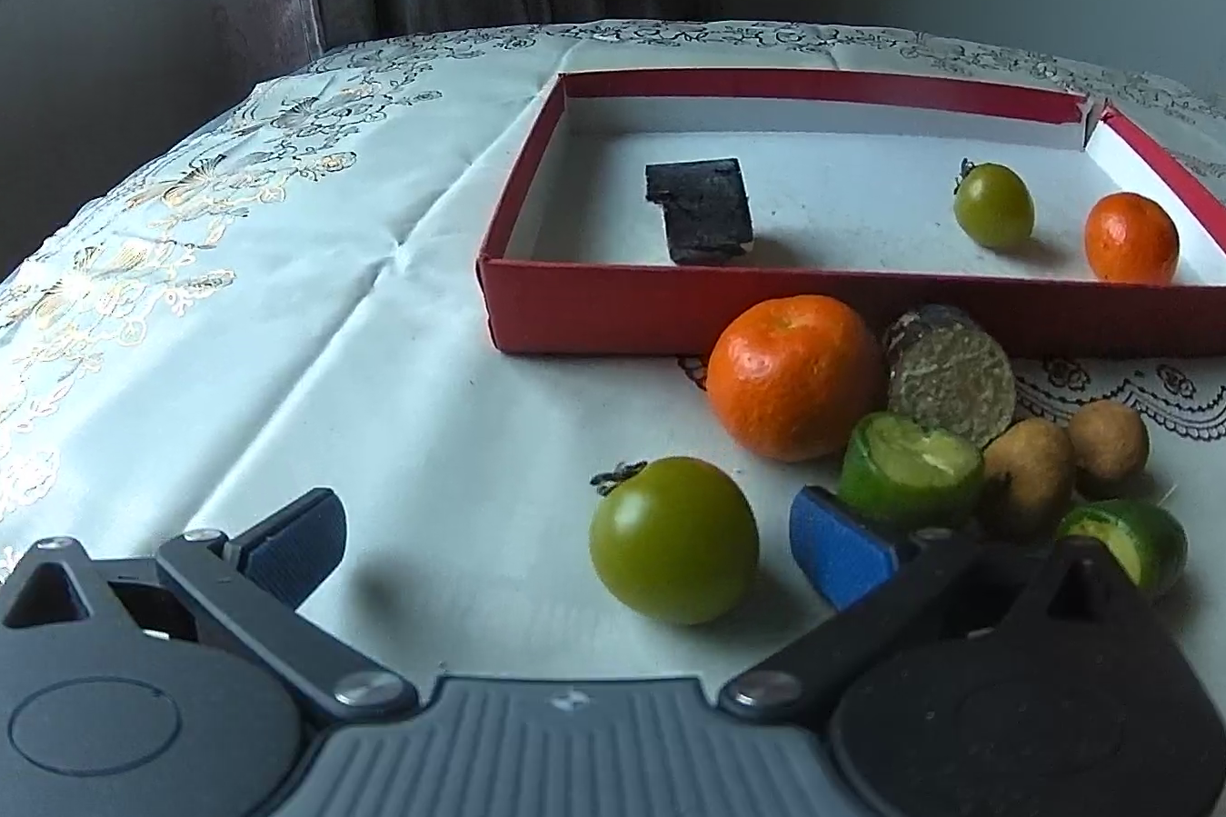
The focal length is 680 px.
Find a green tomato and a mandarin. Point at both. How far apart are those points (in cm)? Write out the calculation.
Green tomato: pixel (671, 539), depth: about 12.3 cm
Mandarin: pixel (797, 371), depth: about 15.2 cm
Difference in the image plane: about 4.5 cm
Depth difference = 15.2 - 12.3 = 2.9 cm
Total distance = sqrt(difference in the image plane^2 + depth difference^2) = sqrt(4.5^2 + 2.9^2) = 5.4 cm
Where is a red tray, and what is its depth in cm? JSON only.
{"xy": [848, 162], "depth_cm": 30.2}
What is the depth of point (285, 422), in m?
0.197
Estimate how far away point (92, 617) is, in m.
0.066
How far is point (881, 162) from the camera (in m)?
0.301
